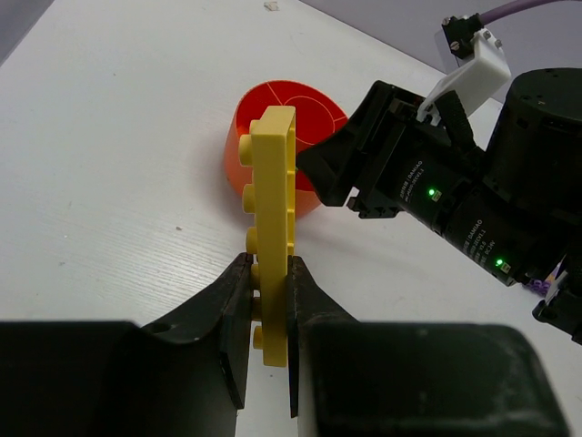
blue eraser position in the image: can't see any blue eraser
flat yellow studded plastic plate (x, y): x=274, y=182
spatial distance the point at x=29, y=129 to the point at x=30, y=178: 62 mm
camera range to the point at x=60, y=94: 422 mm
